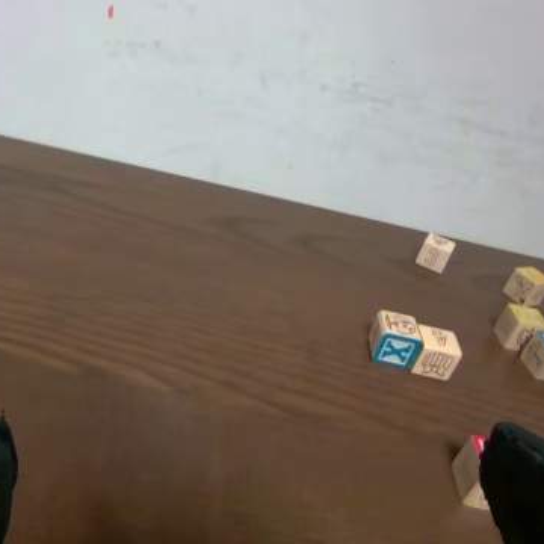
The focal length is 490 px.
Right now, the pale wooden block at (438,360) is 12.4 in from the gripper tips.
